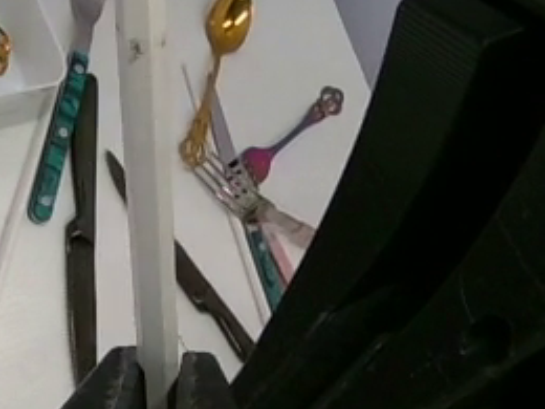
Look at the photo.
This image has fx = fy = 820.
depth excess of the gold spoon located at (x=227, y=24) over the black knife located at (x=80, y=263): 157 mm
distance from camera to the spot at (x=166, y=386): 131 mm
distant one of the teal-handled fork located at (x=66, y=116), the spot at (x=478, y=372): the teal-handled fork located at (x=66, y=116)
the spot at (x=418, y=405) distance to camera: 142 mm
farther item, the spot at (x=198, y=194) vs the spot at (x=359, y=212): the spot at (x=198, y=194)
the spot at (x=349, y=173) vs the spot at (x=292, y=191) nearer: the spot at (x=349, y=173)
